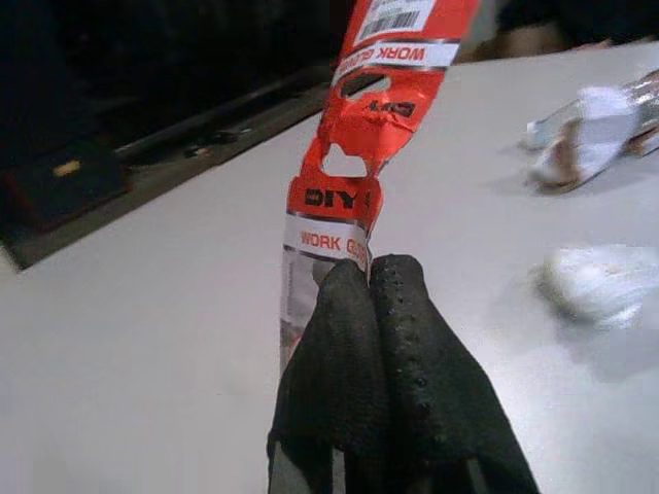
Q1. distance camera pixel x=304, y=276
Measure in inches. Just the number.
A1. 4.8

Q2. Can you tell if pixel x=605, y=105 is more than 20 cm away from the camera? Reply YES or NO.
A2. YES

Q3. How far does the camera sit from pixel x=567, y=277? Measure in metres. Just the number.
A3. 0.239

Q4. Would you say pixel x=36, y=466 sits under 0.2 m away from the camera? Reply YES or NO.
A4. NO

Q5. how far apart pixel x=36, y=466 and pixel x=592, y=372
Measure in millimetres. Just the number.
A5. 307

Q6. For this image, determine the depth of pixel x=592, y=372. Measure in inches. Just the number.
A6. 8.2

